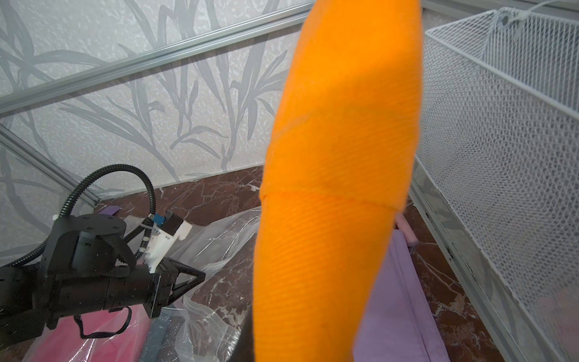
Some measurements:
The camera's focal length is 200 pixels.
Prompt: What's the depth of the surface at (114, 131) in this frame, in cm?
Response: 66.0 cm.

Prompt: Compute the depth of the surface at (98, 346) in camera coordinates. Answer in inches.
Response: 18.0 in.

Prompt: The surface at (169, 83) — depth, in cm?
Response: 57.0 cm.

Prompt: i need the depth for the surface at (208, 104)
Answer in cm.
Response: 61.6 cm.

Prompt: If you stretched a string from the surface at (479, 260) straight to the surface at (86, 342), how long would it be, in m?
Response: 0.882 m.

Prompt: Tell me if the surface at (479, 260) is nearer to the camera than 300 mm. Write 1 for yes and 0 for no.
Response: 0

